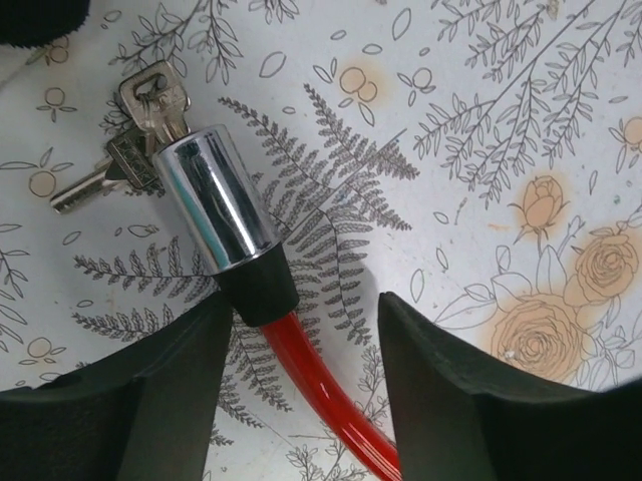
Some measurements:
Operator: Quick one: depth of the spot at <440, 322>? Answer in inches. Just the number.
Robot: 6.5
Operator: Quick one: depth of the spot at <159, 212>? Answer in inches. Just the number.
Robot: 5.6
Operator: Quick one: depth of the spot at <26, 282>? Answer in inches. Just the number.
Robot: 5.5
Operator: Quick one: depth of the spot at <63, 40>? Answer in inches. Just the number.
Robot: 5.1
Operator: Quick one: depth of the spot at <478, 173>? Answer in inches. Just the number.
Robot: 6.1
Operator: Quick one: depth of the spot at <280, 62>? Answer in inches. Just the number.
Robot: 5.5
